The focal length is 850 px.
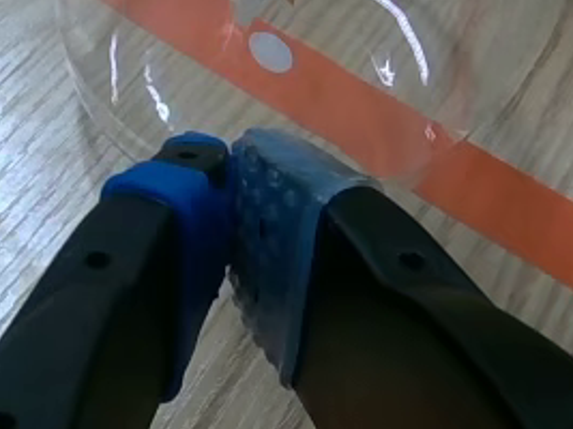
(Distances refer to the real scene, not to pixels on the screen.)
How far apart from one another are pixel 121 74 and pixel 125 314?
123 millimetres

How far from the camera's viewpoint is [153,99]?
213 millimetres

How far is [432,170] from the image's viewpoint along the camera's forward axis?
0.19 metres

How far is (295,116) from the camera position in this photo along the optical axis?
0.22m

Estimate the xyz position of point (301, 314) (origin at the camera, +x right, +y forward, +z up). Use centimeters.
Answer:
(0.2, 13.1, -1.5)

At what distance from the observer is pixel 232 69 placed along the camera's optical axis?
0.733 ft

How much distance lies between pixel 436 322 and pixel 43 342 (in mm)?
44

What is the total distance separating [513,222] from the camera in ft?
0.62

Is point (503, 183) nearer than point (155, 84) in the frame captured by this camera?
Yes

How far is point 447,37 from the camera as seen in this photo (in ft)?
0.71

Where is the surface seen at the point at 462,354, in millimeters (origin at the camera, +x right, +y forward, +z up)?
(18, 94, -15)

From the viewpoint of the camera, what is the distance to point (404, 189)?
0.19 metres

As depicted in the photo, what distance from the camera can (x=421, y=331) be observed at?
0.10 meters

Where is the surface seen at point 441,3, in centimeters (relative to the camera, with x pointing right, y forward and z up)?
(4.1, 23.0, 5.7)

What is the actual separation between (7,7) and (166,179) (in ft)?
0.30

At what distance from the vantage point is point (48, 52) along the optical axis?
0.631 ft

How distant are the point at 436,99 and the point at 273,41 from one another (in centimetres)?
5.2

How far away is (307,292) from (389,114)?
82 millimetres

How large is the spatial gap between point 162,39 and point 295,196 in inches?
4.46
